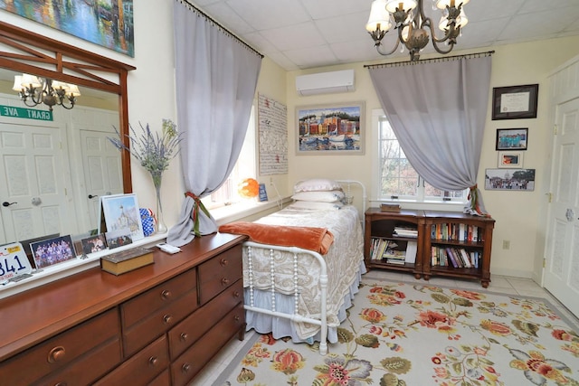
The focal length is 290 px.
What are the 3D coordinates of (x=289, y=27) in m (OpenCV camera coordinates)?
(0.00, -1.56, 2.69)

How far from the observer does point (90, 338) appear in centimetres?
106

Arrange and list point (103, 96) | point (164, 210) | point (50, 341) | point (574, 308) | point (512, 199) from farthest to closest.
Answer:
point (512, 199) → point (574, 308) → point (164, 210) → point (103, 96) → point (50, 341)

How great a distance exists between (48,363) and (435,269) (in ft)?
11.1

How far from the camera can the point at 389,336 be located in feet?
7.25

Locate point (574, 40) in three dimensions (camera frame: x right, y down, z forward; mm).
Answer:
(2936, -1578, 2943)

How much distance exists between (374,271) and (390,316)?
106 cm

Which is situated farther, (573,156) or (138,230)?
(573,156)

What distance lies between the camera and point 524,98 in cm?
314

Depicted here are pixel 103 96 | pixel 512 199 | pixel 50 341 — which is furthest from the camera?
pixel 512 199

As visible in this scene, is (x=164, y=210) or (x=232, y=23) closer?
(x=164, y=210)

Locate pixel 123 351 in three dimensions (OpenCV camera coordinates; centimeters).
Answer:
(-70, 66, 120)

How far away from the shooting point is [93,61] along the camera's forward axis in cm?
157

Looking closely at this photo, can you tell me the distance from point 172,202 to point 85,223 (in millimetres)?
639

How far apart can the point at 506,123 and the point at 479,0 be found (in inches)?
60.4

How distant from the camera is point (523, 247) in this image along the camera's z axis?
3.29 meters

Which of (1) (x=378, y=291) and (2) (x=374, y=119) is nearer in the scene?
(1) (x=378, y=291)

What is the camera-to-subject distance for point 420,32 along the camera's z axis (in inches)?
58.9

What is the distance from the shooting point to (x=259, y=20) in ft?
8.33

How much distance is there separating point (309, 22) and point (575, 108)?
2.53 meters

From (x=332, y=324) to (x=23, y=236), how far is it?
1.84m

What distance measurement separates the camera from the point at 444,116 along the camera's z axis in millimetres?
3307

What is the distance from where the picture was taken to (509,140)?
10.5ft
